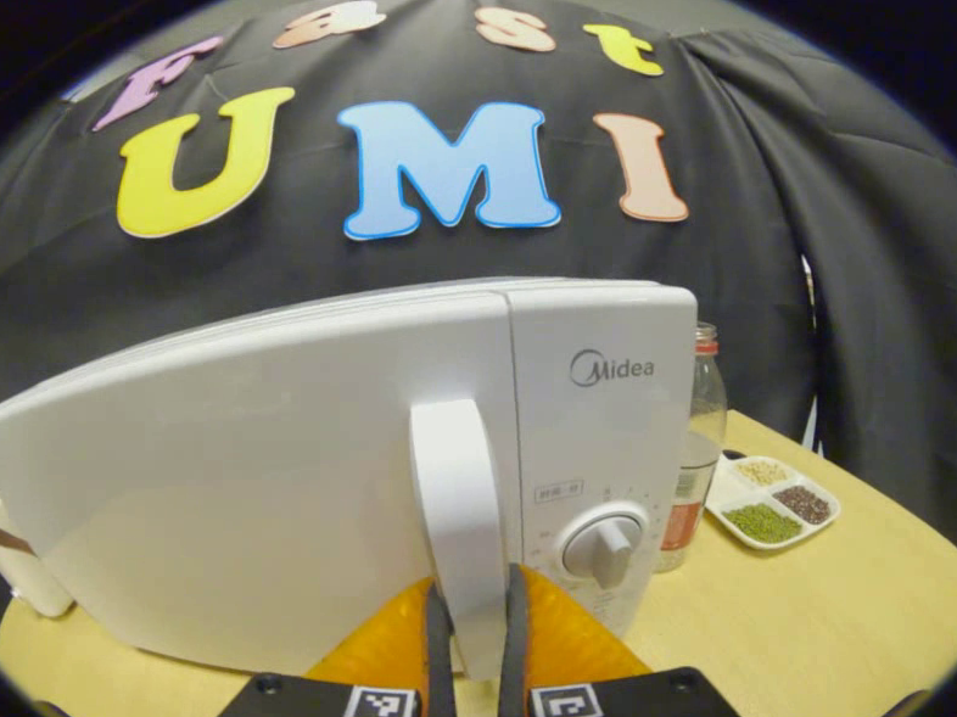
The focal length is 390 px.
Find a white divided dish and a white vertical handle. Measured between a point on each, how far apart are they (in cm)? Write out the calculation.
White divided dish: at (772, 502), depth ≈ 31.8 cm
White vertical handle: at (458, 521), depth ≈ 9.9 cm
Offset in the image plane ≈ 33.0 cm
Depth offset = 31.8 − 9.9 = 21.9 cm
Straight-line distance = √(offset in the image plane² + depth offset²) = √(33.0² + 21.9²) = 39.6 cm
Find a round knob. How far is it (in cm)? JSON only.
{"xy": [604, 545], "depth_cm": 14.3}
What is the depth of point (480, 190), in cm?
54.2
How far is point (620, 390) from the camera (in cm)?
12.9
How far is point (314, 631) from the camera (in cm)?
15.3
